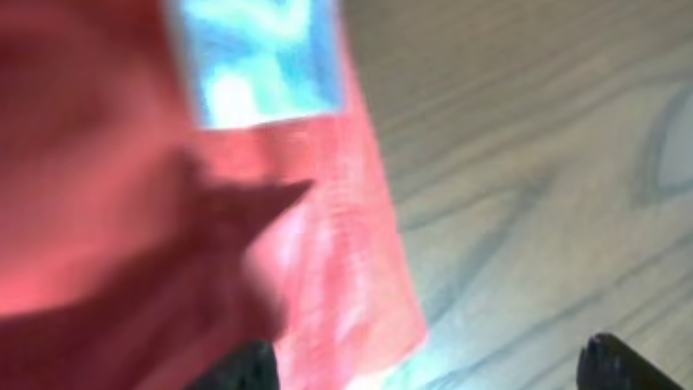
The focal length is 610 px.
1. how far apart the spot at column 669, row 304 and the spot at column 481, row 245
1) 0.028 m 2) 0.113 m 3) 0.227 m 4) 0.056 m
2)
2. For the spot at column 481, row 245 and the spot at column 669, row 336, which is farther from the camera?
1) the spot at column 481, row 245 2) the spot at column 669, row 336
2)
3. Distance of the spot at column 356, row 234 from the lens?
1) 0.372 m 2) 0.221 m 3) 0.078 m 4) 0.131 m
2)
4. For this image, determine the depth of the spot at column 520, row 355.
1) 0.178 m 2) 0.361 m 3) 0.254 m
3)
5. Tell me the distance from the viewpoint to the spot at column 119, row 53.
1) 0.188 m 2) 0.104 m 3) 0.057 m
1)
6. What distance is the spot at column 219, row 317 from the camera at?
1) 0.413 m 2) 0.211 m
2)
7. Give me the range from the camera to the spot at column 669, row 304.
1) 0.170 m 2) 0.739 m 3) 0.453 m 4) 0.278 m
4)
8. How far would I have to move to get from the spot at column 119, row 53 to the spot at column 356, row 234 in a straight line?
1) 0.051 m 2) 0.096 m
2)
